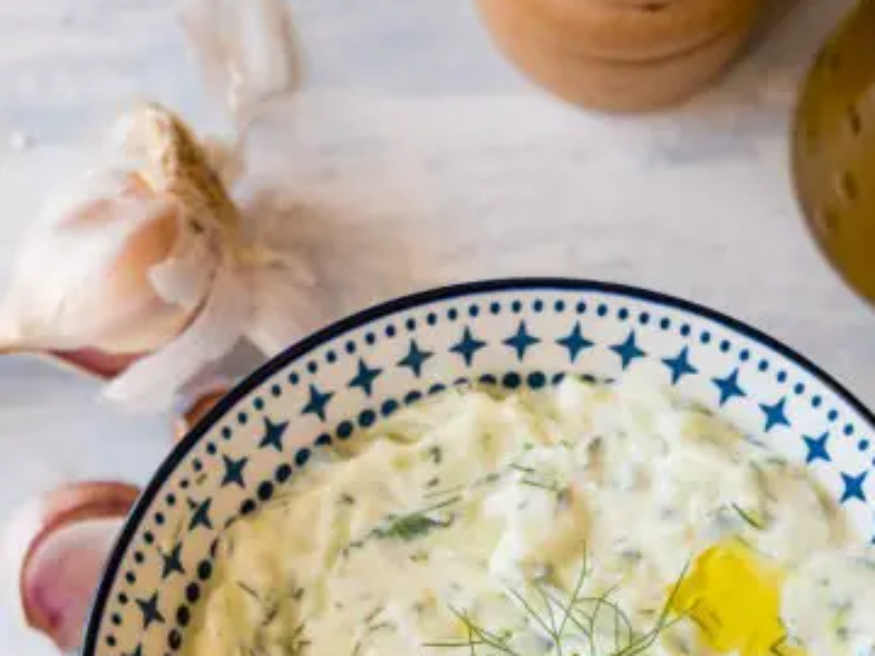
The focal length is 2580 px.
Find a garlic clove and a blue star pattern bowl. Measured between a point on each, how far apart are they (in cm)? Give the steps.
Garlic clove: at (71, 555), depth ≈ 46.3 cm
Blue star pattern bowl: at (356, 404), depth ≈ 43.3 cm
Difference across the image ≈ 5.8 cm
Depth difference = 46.3 − 43.3 = 3.0 cm
Distance = √(difference across the image² + depth difference²) = √(5.8² + 3.0²) = 6.5 cm
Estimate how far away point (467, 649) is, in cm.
41.9
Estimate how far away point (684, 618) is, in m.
0.419
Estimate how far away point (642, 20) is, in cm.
45.5
